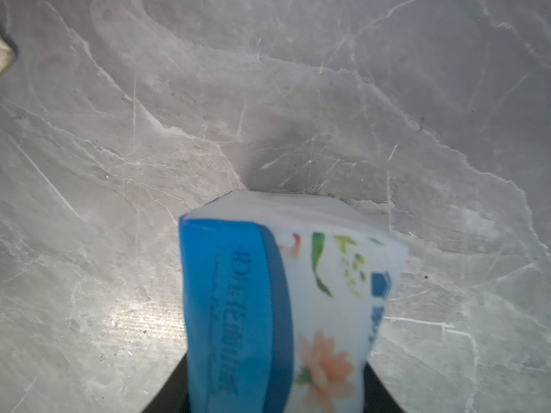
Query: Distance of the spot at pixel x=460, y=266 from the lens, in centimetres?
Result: 17.0 centimetres
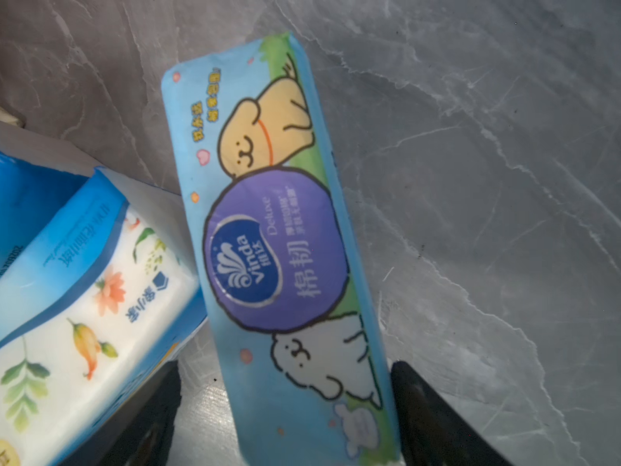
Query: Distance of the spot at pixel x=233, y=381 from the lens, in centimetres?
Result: 8.3 centimetres
